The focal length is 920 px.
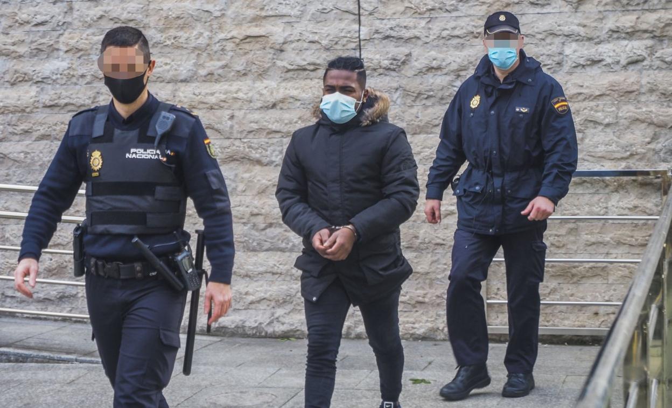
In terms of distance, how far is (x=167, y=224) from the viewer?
3.60 meters

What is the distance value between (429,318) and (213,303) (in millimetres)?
3243

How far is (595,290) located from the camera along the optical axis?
6.35 m

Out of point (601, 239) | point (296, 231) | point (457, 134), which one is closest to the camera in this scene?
point (296, 231)

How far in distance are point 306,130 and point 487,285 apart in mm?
2669

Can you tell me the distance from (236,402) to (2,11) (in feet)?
13.1

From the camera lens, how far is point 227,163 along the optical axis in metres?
6.88

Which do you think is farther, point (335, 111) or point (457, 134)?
point (457, 134)

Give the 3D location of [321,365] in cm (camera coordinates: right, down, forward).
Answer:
(-6, 71, 401)

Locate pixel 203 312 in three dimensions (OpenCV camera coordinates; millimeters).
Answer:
(-1002, 823, 6914)

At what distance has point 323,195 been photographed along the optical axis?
421 centimetres

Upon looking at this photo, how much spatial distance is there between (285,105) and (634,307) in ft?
16.5

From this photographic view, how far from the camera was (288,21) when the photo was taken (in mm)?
6770

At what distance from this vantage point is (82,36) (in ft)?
23.2

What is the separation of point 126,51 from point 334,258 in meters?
1.24

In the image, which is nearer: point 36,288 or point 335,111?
point 335,111

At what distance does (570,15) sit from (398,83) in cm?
128

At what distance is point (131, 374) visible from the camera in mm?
3381

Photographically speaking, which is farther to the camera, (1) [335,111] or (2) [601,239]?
(2) [601,239]

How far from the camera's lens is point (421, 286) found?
6.59m

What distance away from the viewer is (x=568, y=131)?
15.5 ft

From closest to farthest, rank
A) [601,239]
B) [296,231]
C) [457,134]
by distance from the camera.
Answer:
[296,231] → [457,134] → [601,239]

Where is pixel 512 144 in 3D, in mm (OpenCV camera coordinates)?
(922, -310, 4777)
